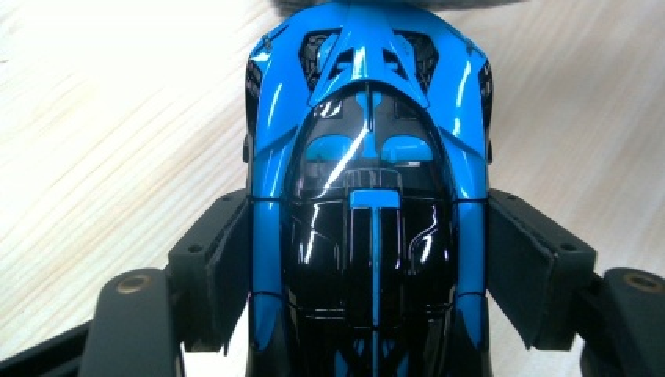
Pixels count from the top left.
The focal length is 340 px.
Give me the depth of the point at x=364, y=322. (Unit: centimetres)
about 7.1 cm
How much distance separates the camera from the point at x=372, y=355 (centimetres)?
about 7.0 cm
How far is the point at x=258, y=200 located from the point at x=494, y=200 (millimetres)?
about 57 mm
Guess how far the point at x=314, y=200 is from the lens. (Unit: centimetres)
about 7.7 cm
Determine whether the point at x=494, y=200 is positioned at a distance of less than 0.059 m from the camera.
no
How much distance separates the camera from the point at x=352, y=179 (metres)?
about 0.076 m
